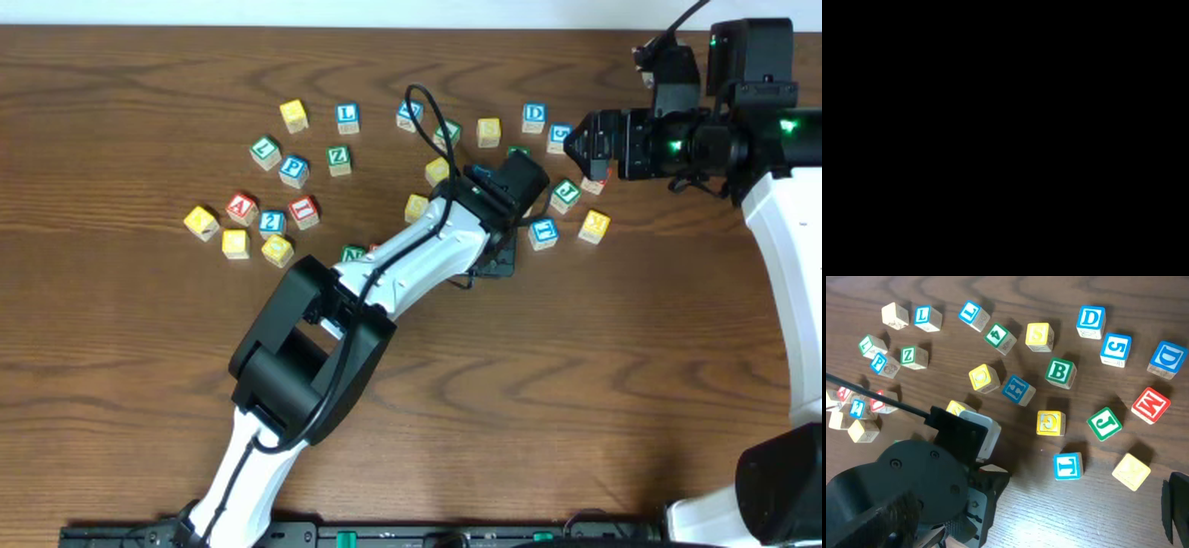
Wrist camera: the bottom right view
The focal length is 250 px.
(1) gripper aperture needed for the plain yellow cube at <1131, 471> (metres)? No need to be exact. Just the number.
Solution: 0.03
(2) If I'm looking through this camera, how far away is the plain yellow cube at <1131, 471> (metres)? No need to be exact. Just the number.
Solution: 0.27
